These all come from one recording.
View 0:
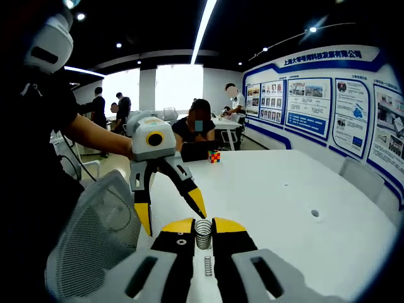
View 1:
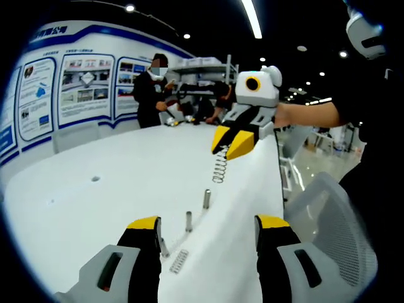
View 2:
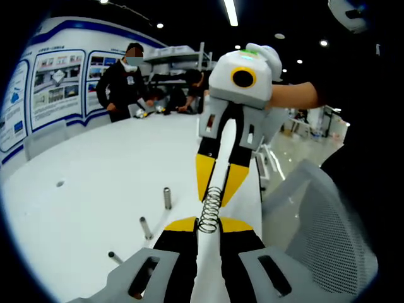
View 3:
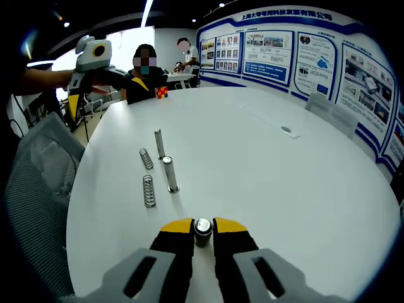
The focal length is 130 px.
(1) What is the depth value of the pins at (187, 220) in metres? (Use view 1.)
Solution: approximately 0.24 m
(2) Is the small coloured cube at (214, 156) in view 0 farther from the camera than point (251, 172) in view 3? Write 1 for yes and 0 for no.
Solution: 1
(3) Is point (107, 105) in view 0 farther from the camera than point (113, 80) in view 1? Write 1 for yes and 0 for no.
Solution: 1
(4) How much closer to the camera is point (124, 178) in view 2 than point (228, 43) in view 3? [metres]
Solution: 1.98 m
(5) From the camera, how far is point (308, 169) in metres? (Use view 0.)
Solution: approximately 0.67 m
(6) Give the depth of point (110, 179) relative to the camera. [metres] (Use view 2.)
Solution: approximately 0.33 m
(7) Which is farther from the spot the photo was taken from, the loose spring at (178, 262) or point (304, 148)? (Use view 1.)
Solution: point (304, 148)
